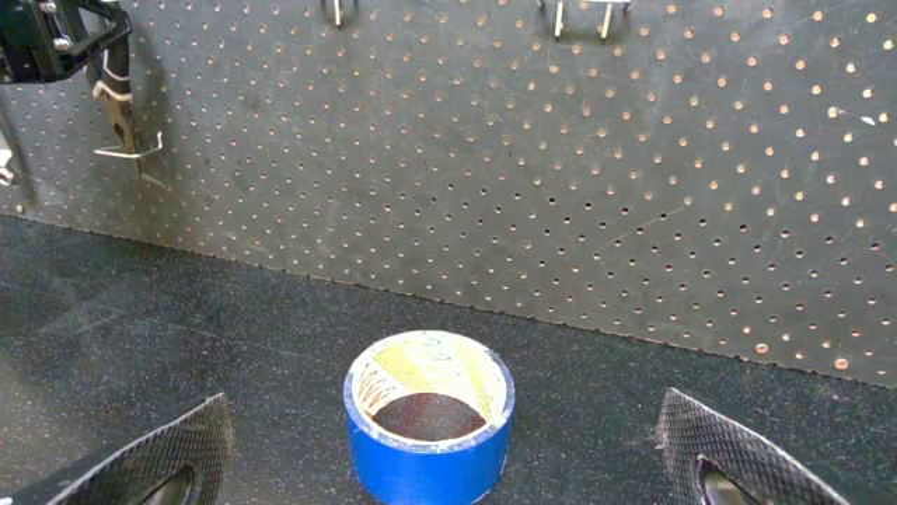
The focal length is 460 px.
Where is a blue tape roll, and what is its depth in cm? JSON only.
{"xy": [409, 470], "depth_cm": 22.3}
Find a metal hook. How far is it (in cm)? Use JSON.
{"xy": [107, 152], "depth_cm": 41.9}
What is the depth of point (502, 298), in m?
0.38
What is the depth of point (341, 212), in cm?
39.2
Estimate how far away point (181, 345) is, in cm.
34.0
